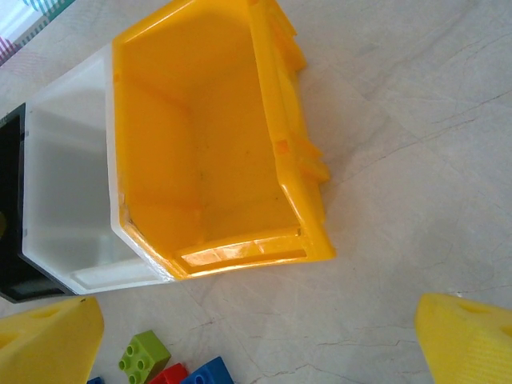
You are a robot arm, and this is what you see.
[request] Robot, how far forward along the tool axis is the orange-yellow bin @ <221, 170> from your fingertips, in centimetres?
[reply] around 17.2 centimetres
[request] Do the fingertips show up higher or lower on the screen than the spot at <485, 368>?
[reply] higher
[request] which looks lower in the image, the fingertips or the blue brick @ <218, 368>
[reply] the blue brick @ <218, 368>
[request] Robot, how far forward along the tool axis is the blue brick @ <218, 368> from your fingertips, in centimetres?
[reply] around 8.4 centimetres
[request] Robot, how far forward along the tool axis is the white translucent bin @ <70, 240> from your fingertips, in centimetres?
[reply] around 16.0 centimetres
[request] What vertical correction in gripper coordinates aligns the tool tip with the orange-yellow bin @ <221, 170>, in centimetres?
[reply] down: 2.4 centimetres
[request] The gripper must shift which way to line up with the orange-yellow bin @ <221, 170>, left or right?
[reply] left
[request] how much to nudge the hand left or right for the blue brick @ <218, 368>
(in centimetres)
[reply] left: 2.8 centimetres
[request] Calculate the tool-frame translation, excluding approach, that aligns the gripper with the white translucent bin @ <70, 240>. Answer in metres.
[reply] left: 0.163 metres, down: 0.087 metres
